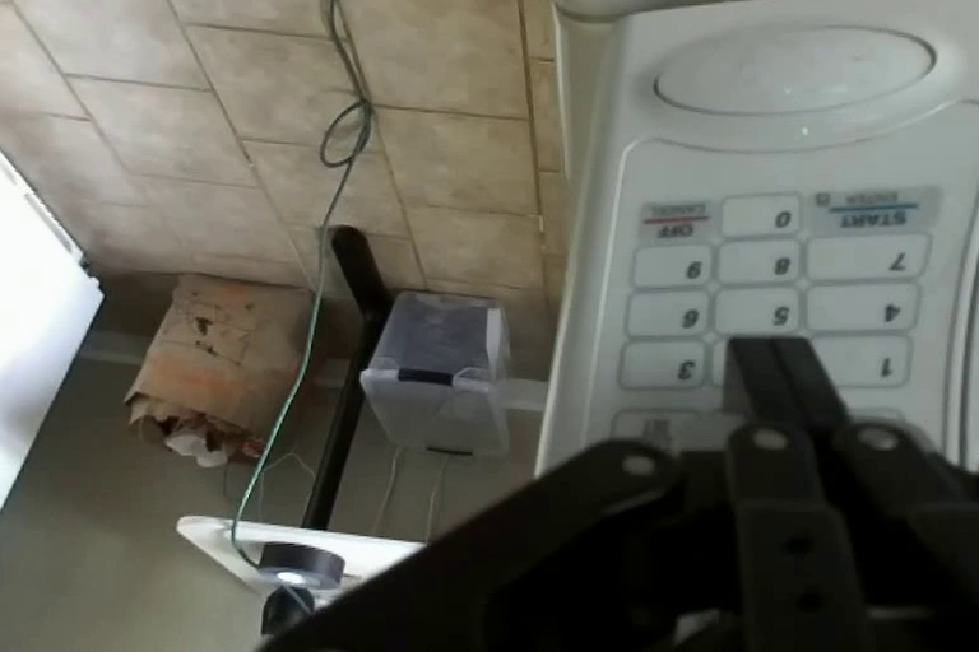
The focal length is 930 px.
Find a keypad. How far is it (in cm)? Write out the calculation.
Position in the image: (756, 312)
Edge pixels: (631, 274), (919, 302)
Span in pixels = sqrt((919 - 631)^2 + (302 - 274)^2) = 289 px
Real span: about 6.0 cm
Depth = focal length * real span / span in pixels = 930 * 6.0 / 289 = 19.3 cm
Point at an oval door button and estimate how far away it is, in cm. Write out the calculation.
Position in the image: (793, 70)
Edge pixels: (656, 74), (932, 66)
Span in pixels = sqrt((932 - 656)^2 + (74 - 66)^2) = 276 px
Real span: about 6.4 cm
Depth = focal length * real span / span in pixels = 930 * 6.4 / 276 = 21.6 cm
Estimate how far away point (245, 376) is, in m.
2.335
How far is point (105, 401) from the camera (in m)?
2.594
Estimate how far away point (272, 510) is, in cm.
244.7
